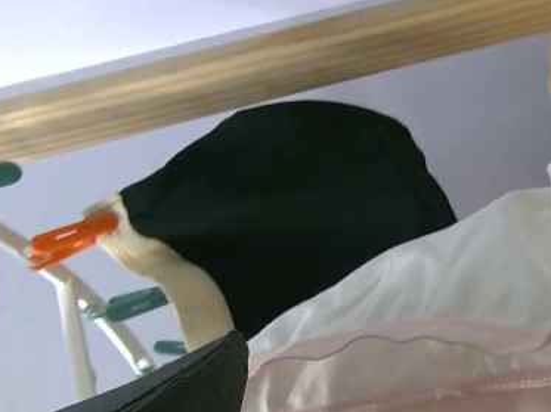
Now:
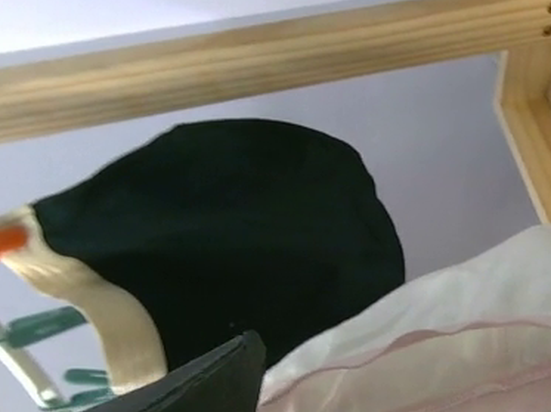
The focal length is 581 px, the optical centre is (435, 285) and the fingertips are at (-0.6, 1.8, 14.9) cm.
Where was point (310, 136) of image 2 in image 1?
[361, 116]
